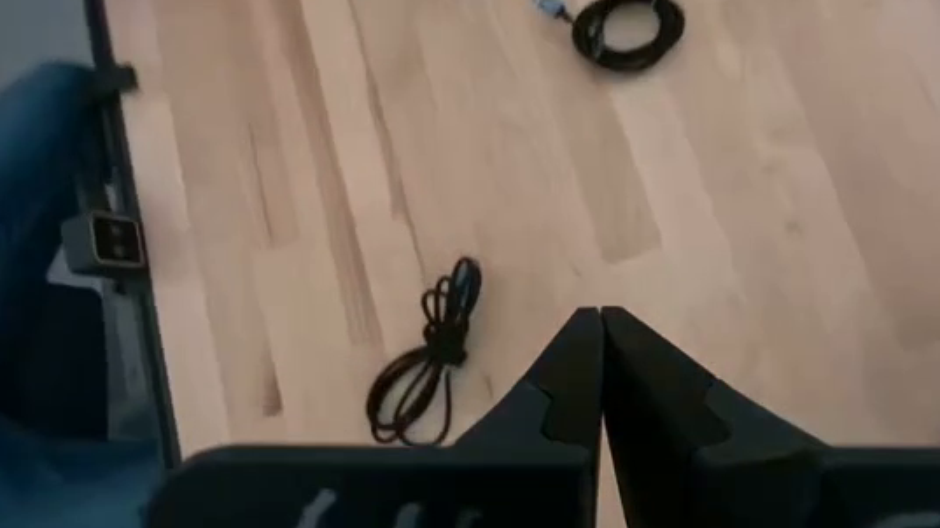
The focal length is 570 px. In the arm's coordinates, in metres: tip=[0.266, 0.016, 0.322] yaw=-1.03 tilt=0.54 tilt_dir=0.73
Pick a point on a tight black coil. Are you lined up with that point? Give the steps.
Tight black coil: pixel (627, 27)
Going straight down, the gripper lands at: (603, 327)
Error right in the image ≈ 0.024 m
Error up in the image ≈ 0.246 m
Image right, in the arm's axes = (cos(yaw), sin(yaw)) = (cos(-1.03), sin(-1.03)) = (0.515, -0.857)
Image up, in the arm's axes = (-sin(yaw), cos(yaw)) = (0.857, 0.515)
Move = error right × image right + error up × image up = 0.024 × (0.515, -0.857) + 0.246 × (0.857, 0.515) = (0.223, 0.106) m
Goal = tip + move = (0.266, 0.016) + (0.223, 0.106) = (0.489, 0.122) m
Distance to move = √(0.223² + 0.106²) = 0.247 m
Lined up (within 0.02 m)? 0.247 ≥ 0.02, so no
